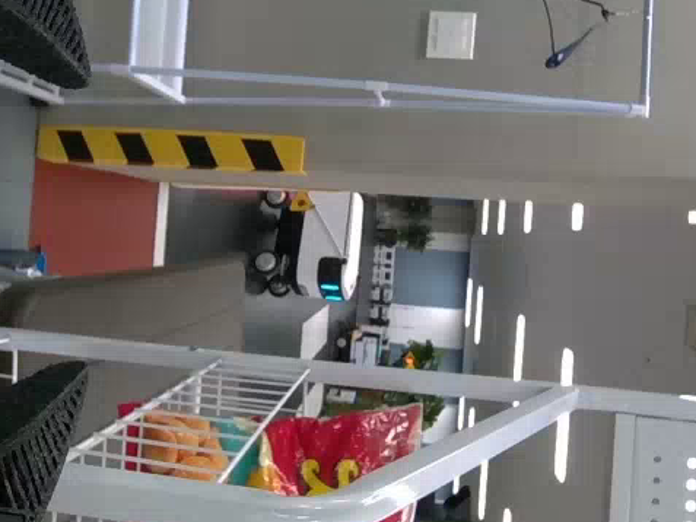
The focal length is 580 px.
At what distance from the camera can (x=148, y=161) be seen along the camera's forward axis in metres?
1.508

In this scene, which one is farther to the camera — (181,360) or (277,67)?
(277,67)

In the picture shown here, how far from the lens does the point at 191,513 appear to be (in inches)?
8.92

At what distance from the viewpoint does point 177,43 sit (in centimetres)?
133.3

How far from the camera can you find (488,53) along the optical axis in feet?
4.702

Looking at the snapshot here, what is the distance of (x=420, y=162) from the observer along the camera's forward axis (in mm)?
1463

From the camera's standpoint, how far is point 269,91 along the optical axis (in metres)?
1.484

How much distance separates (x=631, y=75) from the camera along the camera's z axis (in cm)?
139.5

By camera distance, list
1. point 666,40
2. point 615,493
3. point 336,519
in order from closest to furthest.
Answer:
point 336,519 < point 615,493 < point 666,40

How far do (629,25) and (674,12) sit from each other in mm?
107

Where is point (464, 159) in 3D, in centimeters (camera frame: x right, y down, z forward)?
(29.2, -25.7, 145.1)

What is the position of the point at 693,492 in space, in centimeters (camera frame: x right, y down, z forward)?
(26.3, 17.6, 46.3)

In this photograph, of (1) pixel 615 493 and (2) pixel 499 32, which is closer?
(1) pixel 615 493

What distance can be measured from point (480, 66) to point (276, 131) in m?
0.549

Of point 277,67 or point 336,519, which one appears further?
point 277,67

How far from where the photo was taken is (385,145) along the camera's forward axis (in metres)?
1.470

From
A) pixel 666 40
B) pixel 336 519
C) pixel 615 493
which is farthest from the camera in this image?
pixel 666 40

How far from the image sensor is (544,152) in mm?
1428

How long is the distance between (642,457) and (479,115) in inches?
43.67

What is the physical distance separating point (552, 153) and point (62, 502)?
1.394 meters

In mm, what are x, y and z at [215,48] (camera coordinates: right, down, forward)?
(-363, -581, 1513)

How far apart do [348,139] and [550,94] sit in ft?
1.685
